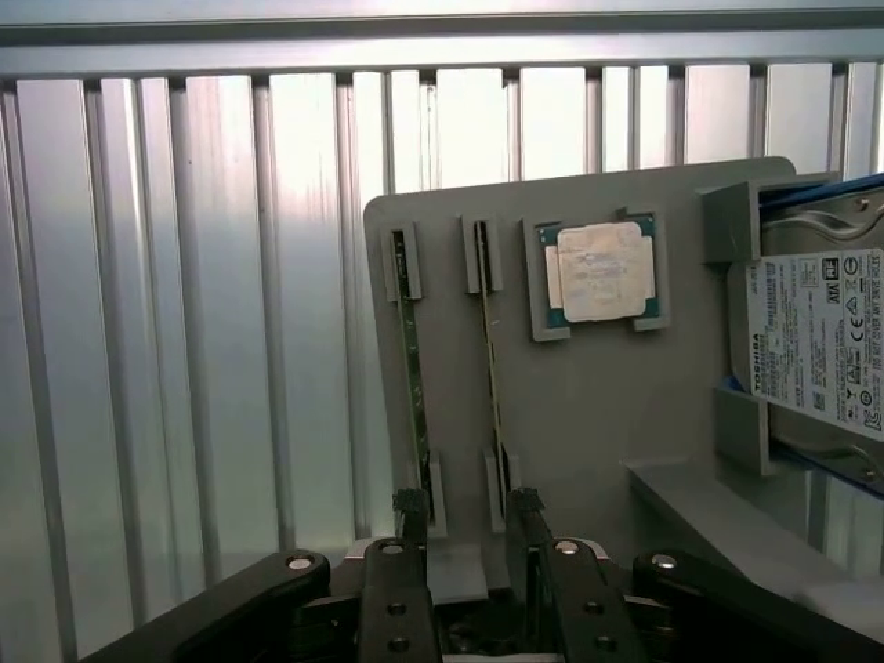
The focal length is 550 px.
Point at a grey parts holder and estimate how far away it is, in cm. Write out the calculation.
Location: (602, 399)
Endpoints: (577, 177), (615, 557)
Size in pixels = √((615 - 577)² + (557 - 177)²) = 382 px
True size ≈ 18.9 cm
Distance = focal length × true size / size in pixels = 550 × 18.9 / 382 = 27.2 cm
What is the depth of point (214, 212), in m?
0.264
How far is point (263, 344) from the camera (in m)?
0.270
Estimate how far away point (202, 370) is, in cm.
27.1
